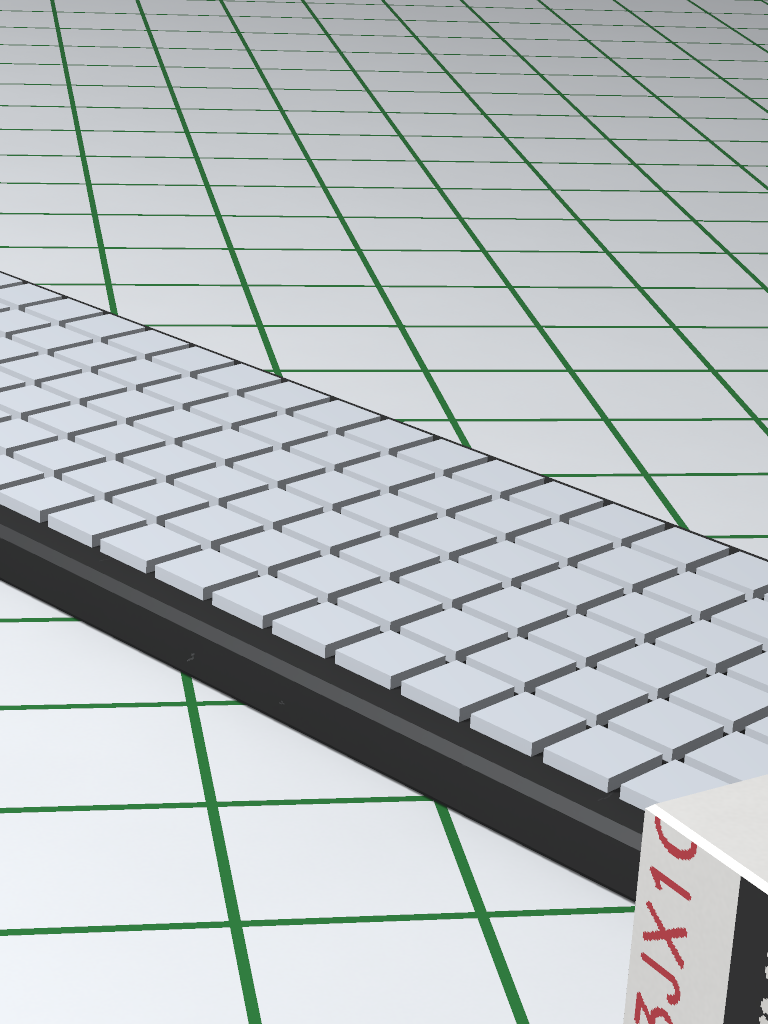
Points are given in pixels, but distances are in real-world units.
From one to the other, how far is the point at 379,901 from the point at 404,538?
0.138m

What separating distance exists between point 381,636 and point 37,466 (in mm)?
125

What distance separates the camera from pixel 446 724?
484 millimetres

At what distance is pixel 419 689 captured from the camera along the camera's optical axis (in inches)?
19.34

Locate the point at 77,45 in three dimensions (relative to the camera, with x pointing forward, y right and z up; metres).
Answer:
(1.174, -0.145, 0.221)

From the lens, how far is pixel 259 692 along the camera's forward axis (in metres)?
0.512

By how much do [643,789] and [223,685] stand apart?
0.343 ft

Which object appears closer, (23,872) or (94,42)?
(23,872)

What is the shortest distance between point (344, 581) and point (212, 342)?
22.6 cm

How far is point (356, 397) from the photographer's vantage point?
71.1 cm

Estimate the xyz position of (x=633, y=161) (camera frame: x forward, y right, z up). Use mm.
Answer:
(1008, 102, 143)

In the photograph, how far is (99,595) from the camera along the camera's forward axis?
1.786 feet

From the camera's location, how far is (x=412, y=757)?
1.584 ft

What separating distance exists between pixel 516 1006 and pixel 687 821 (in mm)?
125

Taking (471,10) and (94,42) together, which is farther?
(471,10)

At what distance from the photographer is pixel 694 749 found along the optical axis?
0.478 metres

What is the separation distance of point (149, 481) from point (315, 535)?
0.051m

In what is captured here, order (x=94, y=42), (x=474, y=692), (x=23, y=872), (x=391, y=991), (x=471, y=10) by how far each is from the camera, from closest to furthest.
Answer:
1. (x=391, y=991)
2. (x=23, y=872)
3. (x=474, y=692)
4. (x=94, y=42)
5. (x=471, y=10)

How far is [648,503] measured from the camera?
643 mm

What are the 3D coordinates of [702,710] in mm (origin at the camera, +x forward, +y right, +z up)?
(490, 63, -39)

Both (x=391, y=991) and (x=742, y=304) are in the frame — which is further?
(x=742, y=304)

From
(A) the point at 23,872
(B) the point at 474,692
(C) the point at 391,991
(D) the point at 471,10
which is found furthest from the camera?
(D) the point at 471,10

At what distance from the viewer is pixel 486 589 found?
21.32 inches
